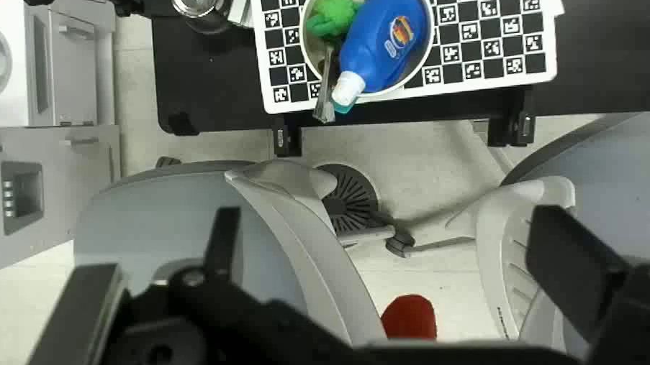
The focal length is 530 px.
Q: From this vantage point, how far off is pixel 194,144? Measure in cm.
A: 142.2 cm
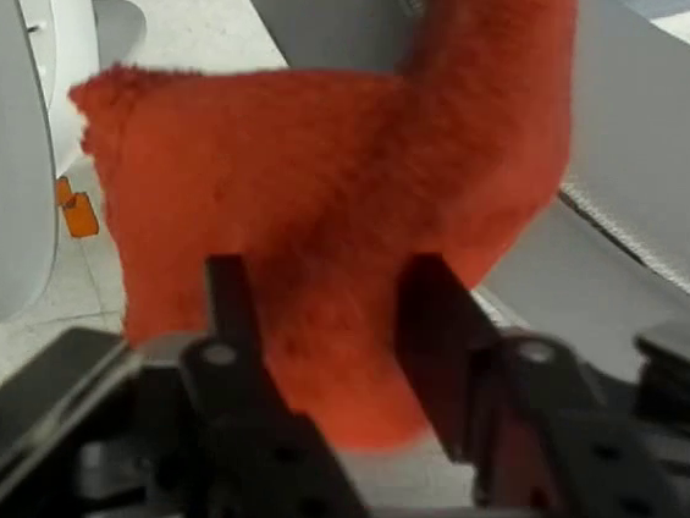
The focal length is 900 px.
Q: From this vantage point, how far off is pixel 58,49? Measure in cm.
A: 71.7 cm
